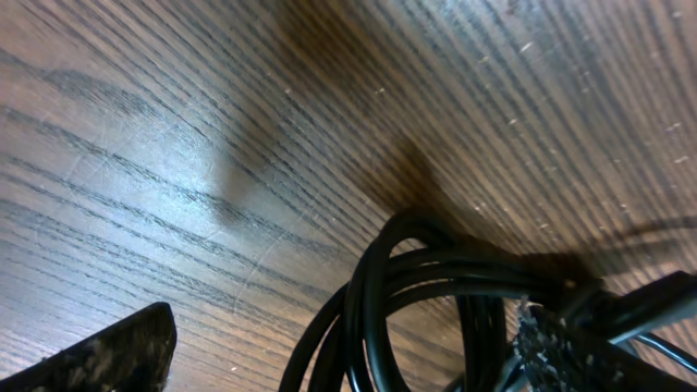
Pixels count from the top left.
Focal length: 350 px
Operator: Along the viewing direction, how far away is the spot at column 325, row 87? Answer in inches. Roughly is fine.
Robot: 4 inches
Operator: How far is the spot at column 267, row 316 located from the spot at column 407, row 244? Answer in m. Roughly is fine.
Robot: 0.06 metres
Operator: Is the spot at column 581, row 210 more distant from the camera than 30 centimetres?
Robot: No
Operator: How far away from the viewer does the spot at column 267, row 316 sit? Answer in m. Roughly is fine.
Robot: 0.14 metres
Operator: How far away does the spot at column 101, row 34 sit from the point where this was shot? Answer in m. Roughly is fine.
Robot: 0.09 metres
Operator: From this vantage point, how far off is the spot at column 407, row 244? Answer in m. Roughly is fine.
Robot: 0.12 metres
